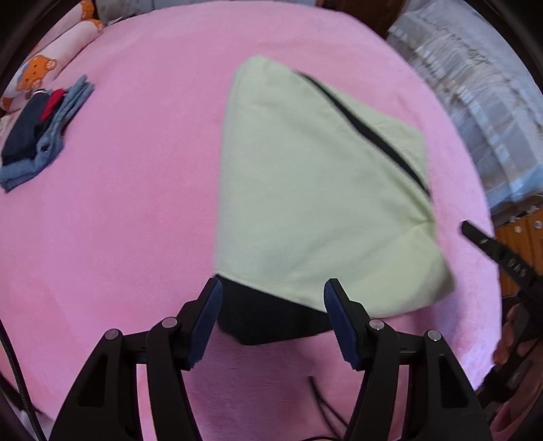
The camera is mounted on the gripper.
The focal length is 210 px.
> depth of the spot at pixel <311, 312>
I'd say 16.0 cm.
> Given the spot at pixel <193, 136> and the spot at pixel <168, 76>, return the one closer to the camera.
The spot at pixel <193, 136>, it seems.
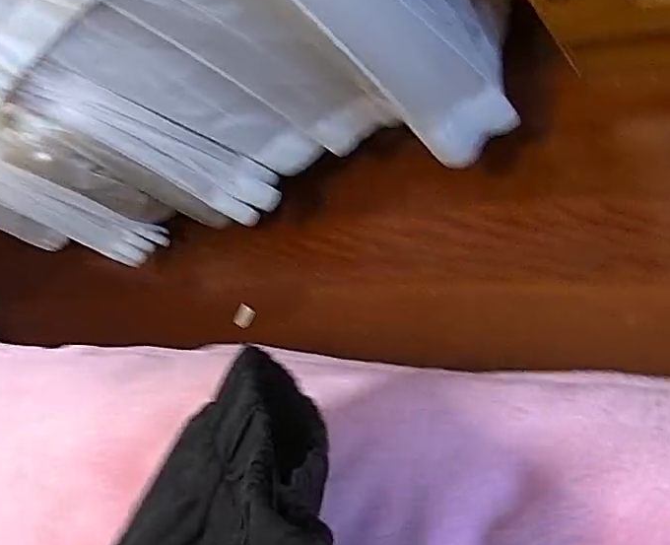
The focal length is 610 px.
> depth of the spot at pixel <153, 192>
I'd say 102.7 cm.
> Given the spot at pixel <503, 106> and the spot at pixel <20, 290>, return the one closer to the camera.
The spot at pixel <503, 106>, it seems.
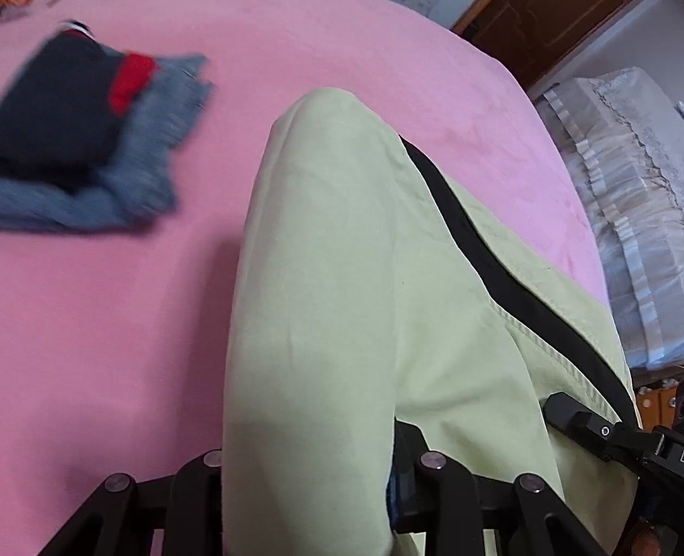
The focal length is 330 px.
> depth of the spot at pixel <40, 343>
I'd say 18.0 cm.
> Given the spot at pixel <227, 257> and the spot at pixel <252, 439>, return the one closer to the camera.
The spot at pixel <252, 439>, it seems.
